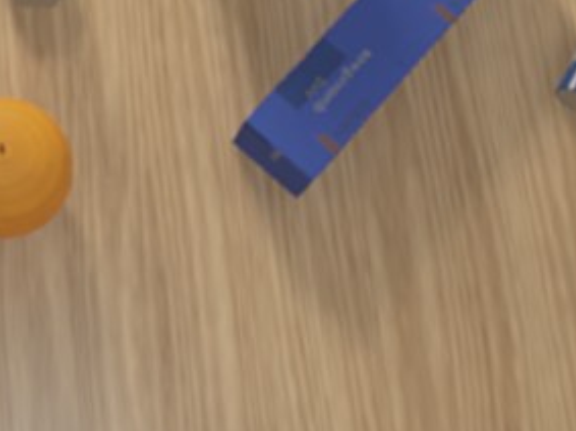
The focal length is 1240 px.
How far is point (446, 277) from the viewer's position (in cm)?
62.8

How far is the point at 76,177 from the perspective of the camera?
60.0 centimetres

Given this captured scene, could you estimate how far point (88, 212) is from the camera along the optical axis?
1.962 ft

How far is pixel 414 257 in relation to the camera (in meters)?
0.627
